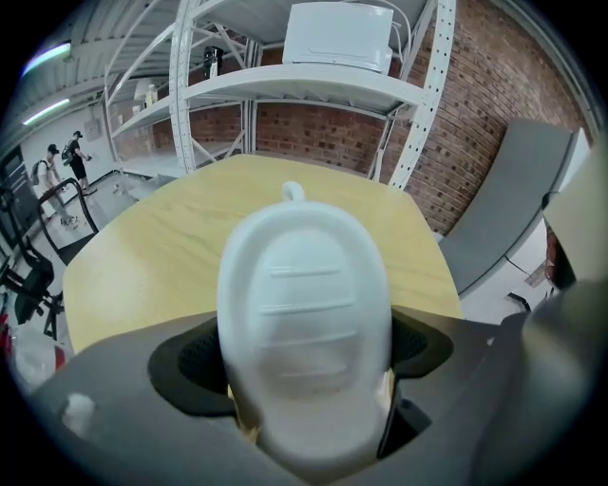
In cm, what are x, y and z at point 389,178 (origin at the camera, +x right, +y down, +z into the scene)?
(60.9, -44.8, 91.8)

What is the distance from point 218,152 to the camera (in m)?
0.80

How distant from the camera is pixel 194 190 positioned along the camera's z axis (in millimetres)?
245

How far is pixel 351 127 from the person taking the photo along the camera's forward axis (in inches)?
30.90

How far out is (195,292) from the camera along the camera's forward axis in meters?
0.11

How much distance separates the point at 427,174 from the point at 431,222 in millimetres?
437

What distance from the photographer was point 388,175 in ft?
2.96

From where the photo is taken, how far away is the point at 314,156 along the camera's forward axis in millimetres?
986

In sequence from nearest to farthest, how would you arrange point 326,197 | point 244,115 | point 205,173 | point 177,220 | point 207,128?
point 177,220 → point 326,197 → point 205,173 → point 244,115 → point 207,128

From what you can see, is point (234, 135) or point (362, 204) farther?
point (234, 135)

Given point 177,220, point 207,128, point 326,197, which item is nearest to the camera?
point 177,220

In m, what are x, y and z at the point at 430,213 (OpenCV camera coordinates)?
(1.030, -0.222, 0.951)

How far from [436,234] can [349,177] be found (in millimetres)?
1251

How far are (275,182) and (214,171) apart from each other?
19.0cm

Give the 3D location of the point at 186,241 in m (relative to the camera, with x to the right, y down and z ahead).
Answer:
(-0.153, 0.002, 0.152)

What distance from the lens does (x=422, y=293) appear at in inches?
5.42

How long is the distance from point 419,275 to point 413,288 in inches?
1.05

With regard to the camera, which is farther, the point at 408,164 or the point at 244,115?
the point at 244,115

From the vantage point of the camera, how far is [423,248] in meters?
0.20

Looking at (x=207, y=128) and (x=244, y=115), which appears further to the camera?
(x=207, y=128)

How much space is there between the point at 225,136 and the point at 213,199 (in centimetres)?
131.8

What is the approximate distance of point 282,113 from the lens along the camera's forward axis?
828 mm

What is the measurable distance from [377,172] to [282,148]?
28.86 inches
